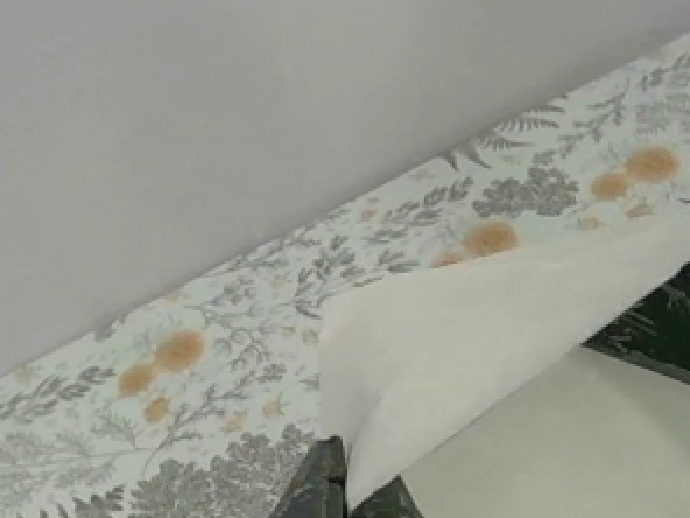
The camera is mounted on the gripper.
### By what amount is the spot at pixel [17, 150] deeper than the filter at [509, 332] (meters)?
Depth difference is 0.49 m.

### Between the spot at pixel [315, 225] and the spot at pixel [500, 337], what's closest to the camera?
The spot at pixel [500, 337] is in front.

### Calculate the distance from the filter at [509, 332] to the spot at pixel [99, 500]. (Unit: meters)
Approximately 0.56 m.

